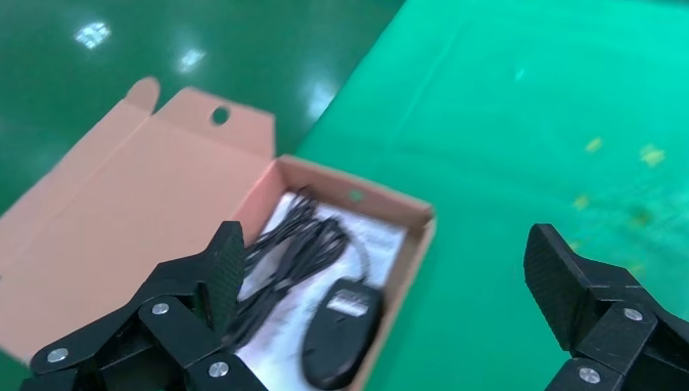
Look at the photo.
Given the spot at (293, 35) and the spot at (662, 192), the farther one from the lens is the spot at (293, 35).
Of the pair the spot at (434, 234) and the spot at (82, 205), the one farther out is the spot at (82, 205).
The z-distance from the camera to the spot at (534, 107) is 48.2 centimeters.
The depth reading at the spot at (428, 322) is 38.0 centimeters.
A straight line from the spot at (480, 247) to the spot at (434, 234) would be 4.4 centimeters long.
